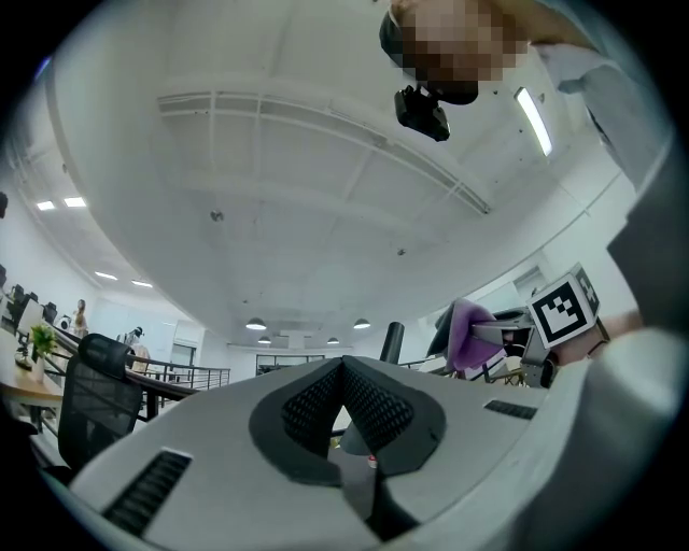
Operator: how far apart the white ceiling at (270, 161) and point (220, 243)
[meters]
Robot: 2.176 meters
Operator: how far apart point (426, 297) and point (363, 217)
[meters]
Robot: 2.706 meters
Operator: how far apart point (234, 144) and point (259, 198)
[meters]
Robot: 0.930 meters
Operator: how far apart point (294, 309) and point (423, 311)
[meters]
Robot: 4.340 meters
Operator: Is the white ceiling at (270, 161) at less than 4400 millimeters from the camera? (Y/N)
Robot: Y
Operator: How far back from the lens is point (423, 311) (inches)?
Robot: 160.5 inches
